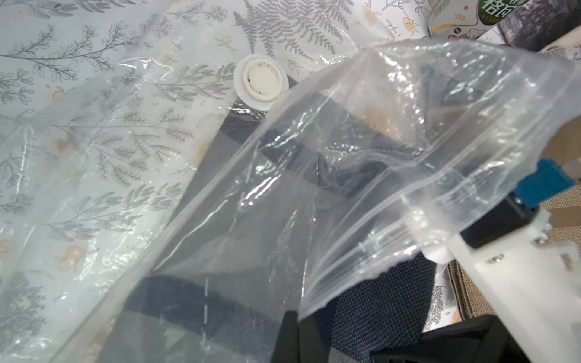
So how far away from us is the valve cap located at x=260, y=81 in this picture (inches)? That's 11 inches.
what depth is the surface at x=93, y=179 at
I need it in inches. It's roughly 9 inches from the lens.
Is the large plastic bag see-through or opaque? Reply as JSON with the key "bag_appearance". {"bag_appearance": "see-through"}
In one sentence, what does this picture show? A clear plastic bag is spread over dark fabric on a white surface with a leaf pattern, with a small round white object nearby and parts of a gripper at the edge.
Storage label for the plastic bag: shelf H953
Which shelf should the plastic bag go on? The plastic bag should go on shelf H953.
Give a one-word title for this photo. Plastic
